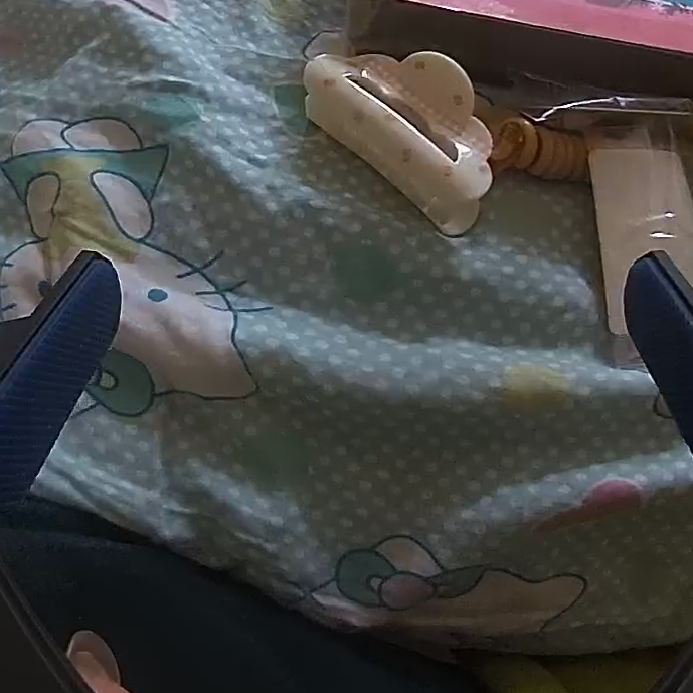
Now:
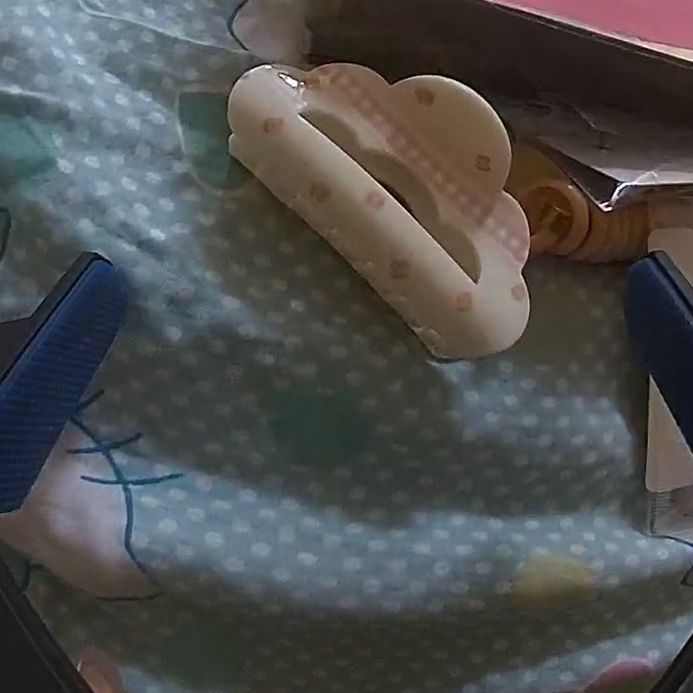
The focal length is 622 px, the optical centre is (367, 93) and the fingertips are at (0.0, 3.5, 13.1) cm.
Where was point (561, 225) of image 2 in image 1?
[520, 145]
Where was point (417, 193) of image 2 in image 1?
[418, 119]
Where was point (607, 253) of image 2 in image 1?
[558, 170]
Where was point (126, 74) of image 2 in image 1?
[239, 76]
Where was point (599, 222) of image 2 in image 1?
[547, 142]
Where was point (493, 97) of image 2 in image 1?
[468, 68]
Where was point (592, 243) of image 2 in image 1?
[544, 158]
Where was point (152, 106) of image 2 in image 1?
[256, 92]
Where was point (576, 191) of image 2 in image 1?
[527, 121]
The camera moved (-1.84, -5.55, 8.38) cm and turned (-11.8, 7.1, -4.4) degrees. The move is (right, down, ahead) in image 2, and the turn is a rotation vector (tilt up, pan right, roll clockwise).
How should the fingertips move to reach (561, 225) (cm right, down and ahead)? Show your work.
Same point in image 1: (520, 145)
Lens distortion: small
With the camera's turn undone = (520, 145) rotated by (11.8, -7.1, 4.4) degrees = (441, 25)
Parallax in y = 25 − 225 = -200 px
Pixels from centre = 25 − 93 = -68 px
Depth = (focal length × move down − pixels from centre × move ahead) ÷ parallax = (622 × (-5.55) − (-68) × 8.38) ÷ (-200) = (-3452.1 − (-569.84)) ÷ (-200) = -2882.26 ÷ (-200) = 14.4 cm
Right of the camera ≈ 4.7 cm
Down from the camera ≈ 3.2 cm
From the fingertips = (right, down, depth) − fingertips = (4.7, 3.2, 14.4) − (0.0, 3.5, 13.1) = (4.7, -0.3, 1.3) cm
Between the fingers? maybe
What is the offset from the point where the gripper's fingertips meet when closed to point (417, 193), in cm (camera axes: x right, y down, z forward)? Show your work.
Same point in image 1: (418, 119)
Lens distortion: small
With the camera's turn undone = (418, 119) rotated by (11.8, -7.1, 4.4) degrees = (344, -9)
Parallax in y = -9 − 193 = -202 px
Pixels from centre = -9 − 93 = -102 px
Depth = (focal length × move down − pixels from centre × move ahead) ÷ parallax = (622 × (-5.55) − (-102) × 8.38) ÷ (-202) = (-3452.1 − (-854.76)) ÷ (-202) = -2597.34 ÷ (-202) = 12.9 cm
Right of the camera = (x − centre x) × depth ÷ focal length = (417 − 367) × 12.9 ÷ 622 = 1.0 cm
Down from the camera = (y − centre y) × depth ÷ focal length = (193 − 93) × 12.9 ÷ 622 = 2.1 cm
From the fingertips = (right, down, depth) − fingertips = (1.0, 2.1, 12.9) − (0.0, 3.5, 13.1) = (1.0, -1.4, -0.2) cm
Between the fingers? maybe
